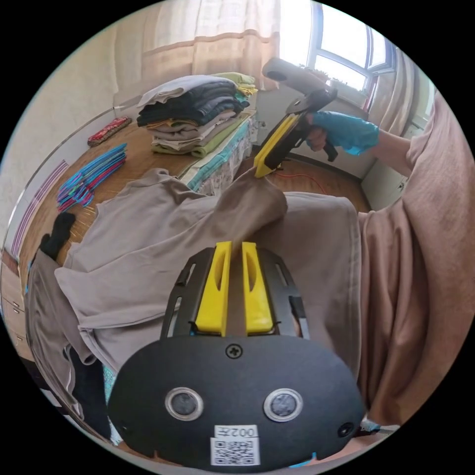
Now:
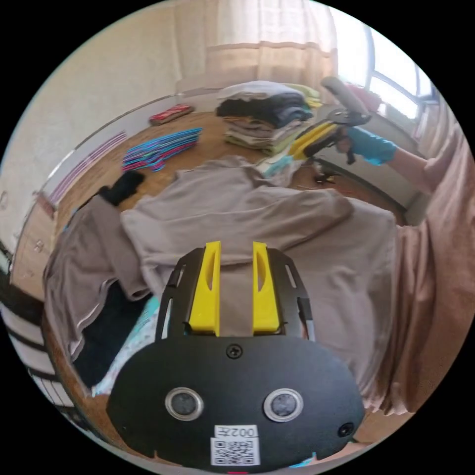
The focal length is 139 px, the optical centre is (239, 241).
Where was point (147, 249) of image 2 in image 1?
[80, 312]
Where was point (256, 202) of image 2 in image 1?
[179, 224]
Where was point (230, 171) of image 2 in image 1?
[149, 191]
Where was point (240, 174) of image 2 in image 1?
[160, 192]
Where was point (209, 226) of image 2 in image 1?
[129, 271]
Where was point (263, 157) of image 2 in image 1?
[191, 162]
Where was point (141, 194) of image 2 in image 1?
[71, 240]
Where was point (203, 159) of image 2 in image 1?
[128, 180]
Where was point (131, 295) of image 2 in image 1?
[84, 361]
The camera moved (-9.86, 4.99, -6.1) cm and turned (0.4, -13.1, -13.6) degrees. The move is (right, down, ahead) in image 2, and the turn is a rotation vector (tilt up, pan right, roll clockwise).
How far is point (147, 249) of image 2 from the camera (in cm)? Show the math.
Match in image 1: (80, 312)
Lens distortion: too large to triangulate
Estimated depth ~ 27.7 cm
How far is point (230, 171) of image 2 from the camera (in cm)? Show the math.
Match in image 1: (149, 191)
Lens distortion: too large to triangulate
Estimated depth ~ 42.8 cm
